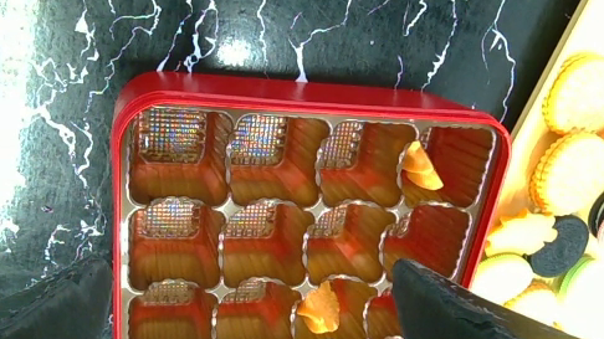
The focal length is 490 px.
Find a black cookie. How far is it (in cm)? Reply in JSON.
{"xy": [561, 253], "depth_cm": 32.3}
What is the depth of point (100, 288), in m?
0.137
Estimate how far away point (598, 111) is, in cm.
28.4
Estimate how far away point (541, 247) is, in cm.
31.6
